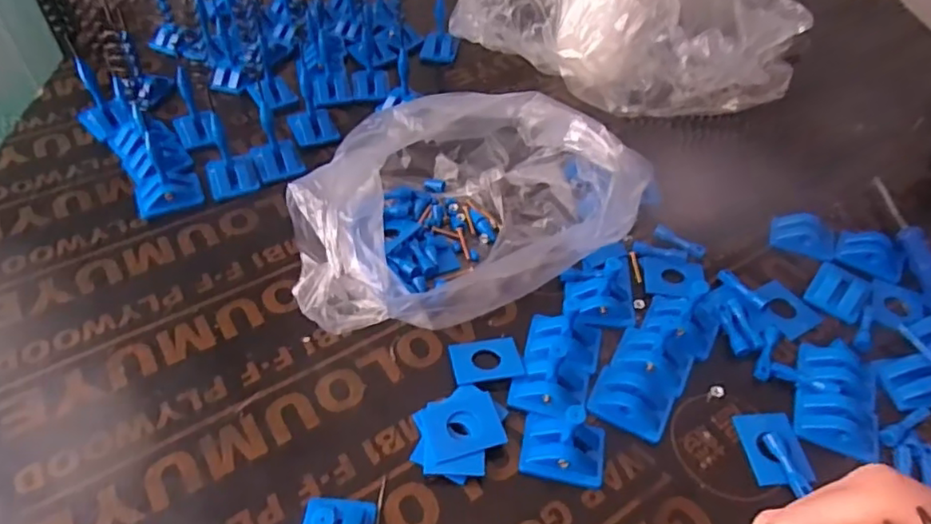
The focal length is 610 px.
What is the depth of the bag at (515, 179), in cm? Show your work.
Opposite edges: (286, 204), (651, 176)
Actual size ≈ 24.7 cm
Size in the image = √((651 − 286)² + (204 − 176)²) = 366 px
Depth = focal length × actual size / size in the image = 610 × 24.7 / 366 = 41.2 cm
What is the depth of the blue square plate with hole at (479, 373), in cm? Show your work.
Opposite edges: (451, 367), (520, 356)
Actual size ≈ 4.2 cm
Size in the image = √((520 − 451)² + (367 − 356)²) = 70 px
Depth = focal length × actual size / size in the image = 610 × 4.2 / 70 = 36.6 cm
